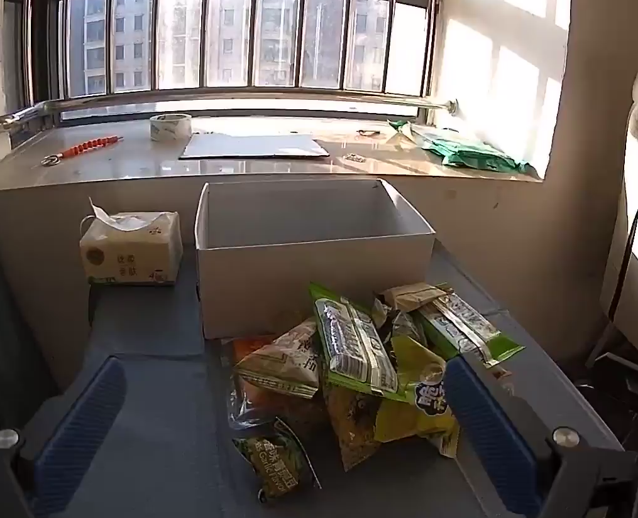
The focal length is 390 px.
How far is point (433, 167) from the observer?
745mm

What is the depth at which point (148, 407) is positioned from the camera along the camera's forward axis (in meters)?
0.332

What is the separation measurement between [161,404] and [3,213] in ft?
1.553

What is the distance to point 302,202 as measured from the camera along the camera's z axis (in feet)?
1.981

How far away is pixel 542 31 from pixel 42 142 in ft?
4.092

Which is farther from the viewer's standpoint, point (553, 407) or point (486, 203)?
point (486, 203)

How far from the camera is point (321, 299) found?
0.382 meters

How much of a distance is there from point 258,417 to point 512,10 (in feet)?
3.395

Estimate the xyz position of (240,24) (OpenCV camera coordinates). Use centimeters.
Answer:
(-19.3, -60.4, 85.0)

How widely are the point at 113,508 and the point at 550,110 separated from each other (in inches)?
39.47

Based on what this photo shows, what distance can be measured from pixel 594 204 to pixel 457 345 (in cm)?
81.7

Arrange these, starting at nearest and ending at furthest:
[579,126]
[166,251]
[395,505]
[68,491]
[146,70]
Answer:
[68,491] < [395,505] < [166,251] < [579,126] < [146,70]

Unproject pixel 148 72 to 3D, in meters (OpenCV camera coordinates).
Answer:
(-0.435, -0.483, 0.846)

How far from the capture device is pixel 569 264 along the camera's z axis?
3.095 feet

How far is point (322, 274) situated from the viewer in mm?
434

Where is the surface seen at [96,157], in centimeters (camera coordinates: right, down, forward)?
(-43.1, -19.7, 64.4)

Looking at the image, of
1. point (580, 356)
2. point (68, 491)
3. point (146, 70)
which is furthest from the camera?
point (580, 356)

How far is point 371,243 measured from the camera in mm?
436

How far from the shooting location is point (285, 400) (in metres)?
0.314

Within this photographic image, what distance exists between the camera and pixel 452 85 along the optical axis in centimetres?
106.5

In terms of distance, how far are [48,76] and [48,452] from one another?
116.1 centimetres

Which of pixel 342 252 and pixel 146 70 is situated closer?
pixel 342 252

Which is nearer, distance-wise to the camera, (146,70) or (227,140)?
(227,140)
